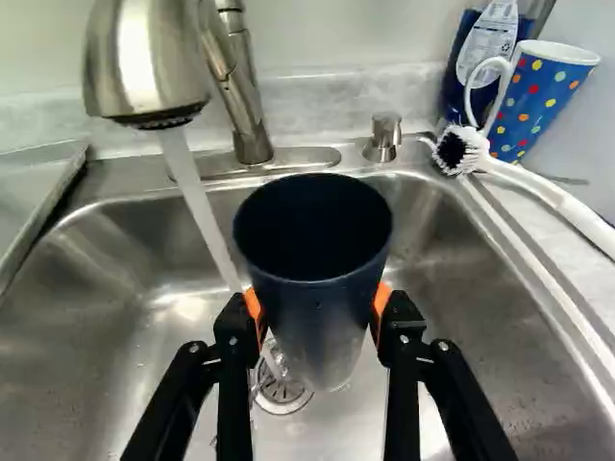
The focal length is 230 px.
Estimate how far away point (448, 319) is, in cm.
34.3
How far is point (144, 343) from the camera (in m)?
0.38
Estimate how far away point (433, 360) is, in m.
0.12
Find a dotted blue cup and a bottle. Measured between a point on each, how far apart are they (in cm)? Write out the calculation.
Dotted blue cup: pixel (545, 72), depth: about 24.3 cm
Bottle: pixel (490, 31), depth: about 28.4 cm
Offset in the image plane: about 8.8 cm
Depth offset = 28.4 - 24.3 = 4.1 cm
Straight-line distance = sqrt(offset in the image plane^2 + depth offset^2) = sqrt(8.8^2 + 4.1^2) = 9.7 cm
